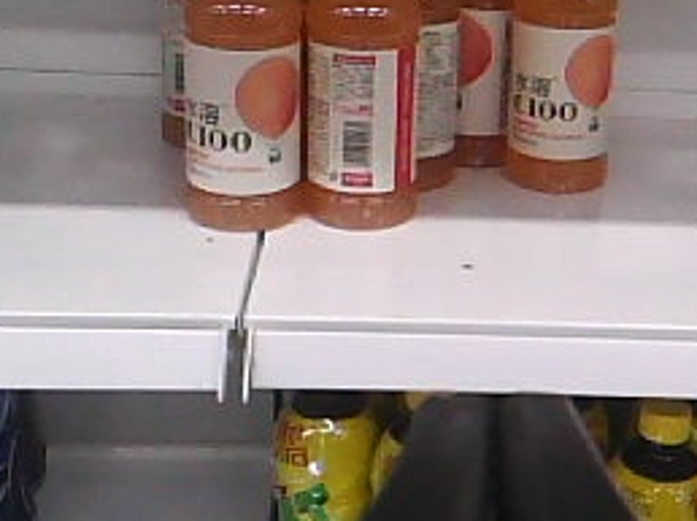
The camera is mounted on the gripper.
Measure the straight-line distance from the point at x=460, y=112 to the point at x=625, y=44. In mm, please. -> around 174 millimetres
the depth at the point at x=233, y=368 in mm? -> around 656 millimetres
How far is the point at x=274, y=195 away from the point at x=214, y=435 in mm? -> around 397 millimetres
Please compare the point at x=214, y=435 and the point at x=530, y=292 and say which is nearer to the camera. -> the point at x=530, y=292
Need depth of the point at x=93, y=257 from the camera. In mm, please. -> around 713 millimetres
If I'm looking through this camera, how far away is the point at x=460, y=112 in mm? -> around 832 millimetres
